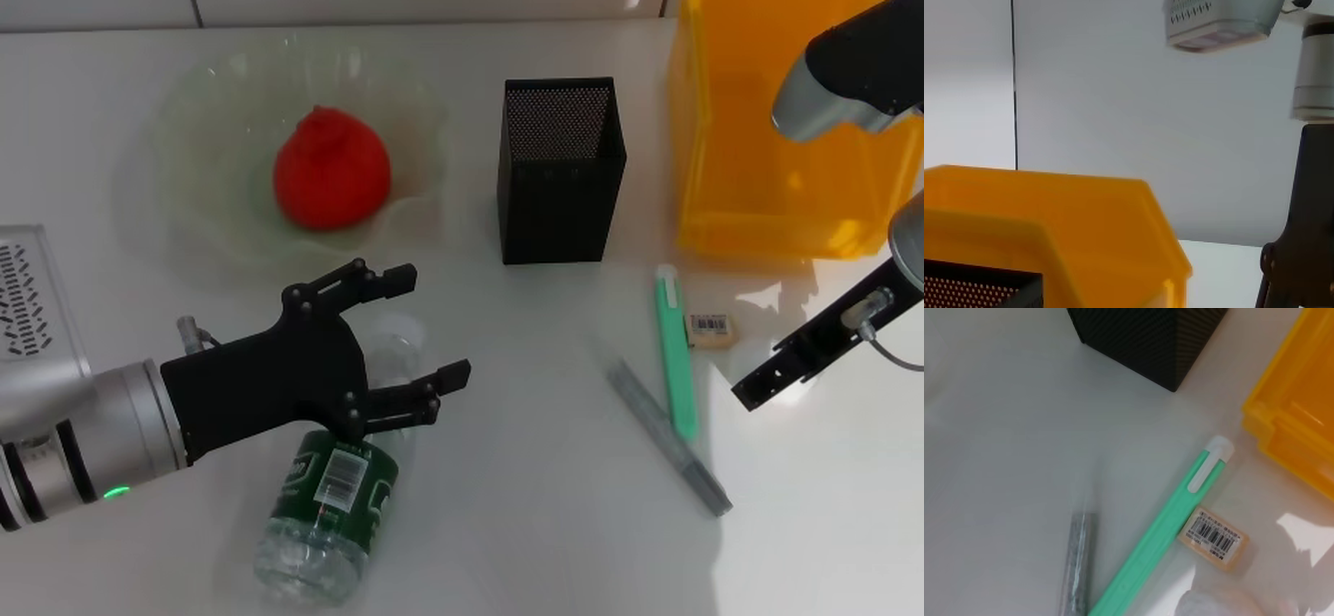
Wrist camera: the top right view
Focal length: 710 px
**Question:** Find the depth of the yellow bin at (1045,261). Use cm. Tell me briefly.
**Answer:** The distance between the lens and the yellow bin at (1045,261) is 37.6 cm.

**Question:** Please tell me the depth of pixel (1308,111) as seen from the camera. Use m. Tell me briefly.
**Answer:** The estimated depth of pixel (1308,111) from the camera is 0.345 m.

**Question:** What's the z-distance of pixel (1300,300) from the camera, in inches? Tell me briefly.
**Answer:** Seen from the camera, pixel (1300,300) lies at a depth of 14.1 in.

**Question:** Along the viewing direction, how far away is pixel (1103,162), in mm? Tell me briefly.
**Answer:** Pixel (1103,162) sits 835 mm from the camera.

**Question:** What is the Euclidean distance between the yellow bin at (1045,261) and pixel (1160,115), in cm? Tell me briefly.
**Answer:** A string stretched from the yellow bin at (1045,261) to pixel (1160,115) would measure 45.5 cm.

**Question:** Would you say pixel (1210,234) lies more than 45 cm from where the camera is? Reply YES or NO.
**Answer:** YES.

